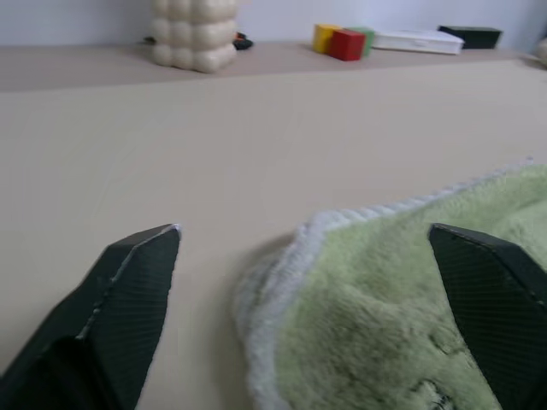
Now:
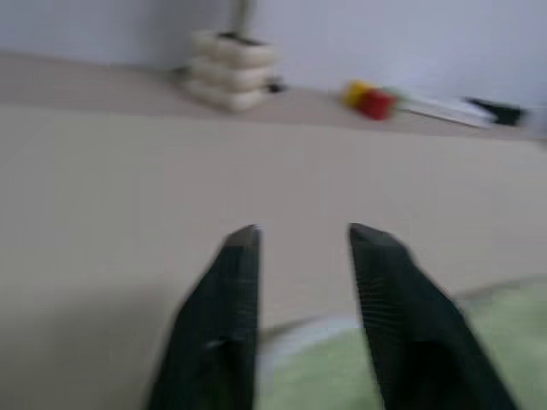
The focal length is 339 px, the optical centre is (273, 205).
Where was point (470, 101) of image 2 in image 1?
[443, 29]
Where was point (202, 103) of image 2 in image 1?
[172, 68]
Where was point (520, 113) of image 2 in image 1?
[491, 34]
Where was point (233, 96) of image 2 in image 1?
[201, 55]
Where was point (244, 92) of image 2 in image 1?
[212, 49]
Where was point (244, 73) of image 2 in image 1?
[207, 28]
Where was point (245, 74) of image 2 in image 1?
[209, 29]
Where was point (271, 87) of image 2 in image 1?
[239, 44]
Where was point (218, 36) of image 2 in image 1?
out of view
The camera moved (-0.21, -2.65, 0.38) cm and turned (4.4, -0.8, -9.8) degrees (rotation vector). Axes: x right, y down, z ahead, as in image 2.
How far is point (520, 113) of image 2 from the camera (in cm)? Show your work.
In image 1: (491, 34)
Lens distortion: small
Corrected for the turn = (491, 34) rotated by (-4.4, 0.8, 9.8) degrees = (514, 102)
Disparity in y = 102 - 113 = -11 px
Pixels from centre = 102 - 205 = -103 px
Depth = (focal length × move down - pixels from centre × move ahead) / disparity = (339 × (-2.65) - (-103) × 0.38) / (-11) = (-898.35 - (-39.14)) / (-11) = -859.21 / (-11) = 78.1 cm
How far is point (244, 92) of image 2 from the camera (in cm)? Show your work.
In image 1: (212, 49)
Lens distortion: small
Corrected for the turn = (212, 49) rotated by (-4.4, 0.8, 9.8) degrees = (243, 72)
Disparity in y = 72 - 92 = -20 px
Pixels from centre = 72 - 205 = -133 px
Depth = (focal length × move down - pixels from centre × move ahead) / disparity = (339 × (-2.65) - (-133) × 0.38) / (-20) = (-898.35 - (-50.54)) / (-20) = -847.81 / (-20) = 42.4 cm
